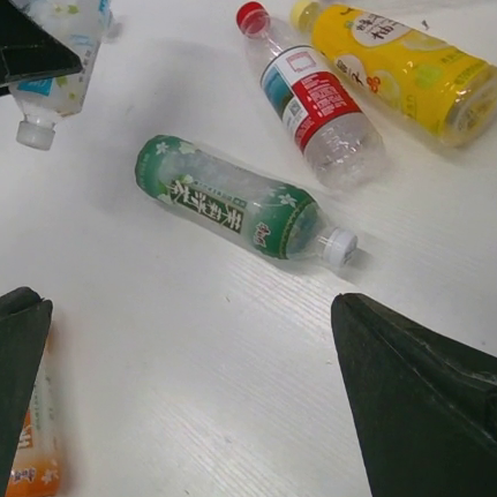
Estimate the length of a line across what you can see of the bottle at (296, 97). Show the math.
Physical span ≈ 5.8 cm
Opposite edges: (276, 111), (333, 75)
Span in pixels = √((333 - 276)² + (111 - 75)²) = 67 px
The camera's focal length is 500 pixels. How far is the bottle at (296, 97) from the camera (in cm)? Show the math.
Distance = focal length × physical span / span in pixels = 500 × 5.8 / 67 = 43.3 cm
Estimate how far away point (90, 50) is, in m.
0.426
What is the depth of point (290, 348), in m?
0.428
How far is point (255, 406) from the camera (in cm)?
42.5
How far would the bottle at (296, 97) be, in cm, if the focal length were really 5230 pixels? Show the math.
Distance = focal length × physical span / span in pixels = 5230 × 5.8 / 67 = 452.7 cm
